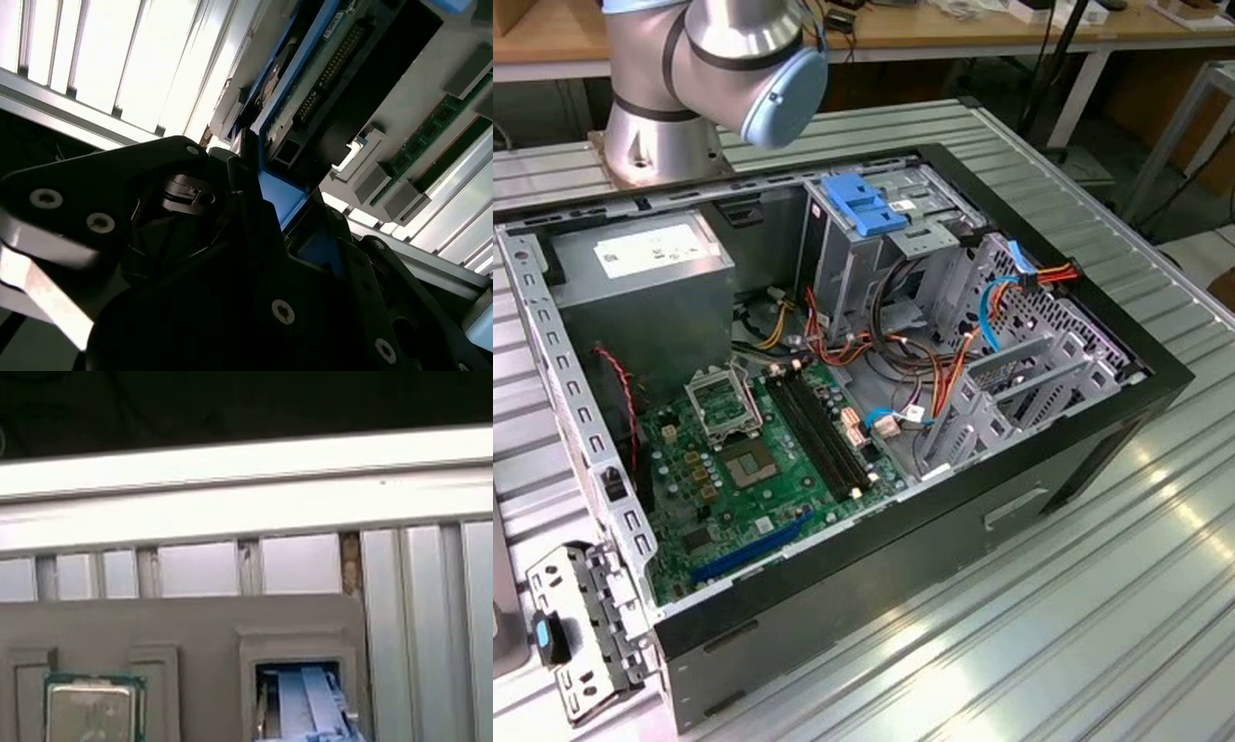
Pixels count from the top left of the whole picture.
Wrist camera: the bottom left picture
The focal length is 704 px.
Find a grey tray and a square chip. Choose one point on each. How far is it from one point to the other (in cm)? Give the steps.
Grey tray: at (185, 620), depth ≈ 26.8 cm
Square chip: at (92, 727), depth ≈ 25.7 cm
Difference in the image plane ≈ 5.0 cm
Depth difference = 26.8 - 25.7 = 1.1 cm
Total distance = sqrt(difference in the image plane^2 + depth difference^2) = sqrt(5.0^2 + 1.1^2) = 5.1 cm
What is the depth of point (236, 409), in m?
1.112
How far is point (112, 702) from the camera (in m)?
0.258
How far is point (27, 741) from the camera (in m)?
0.260
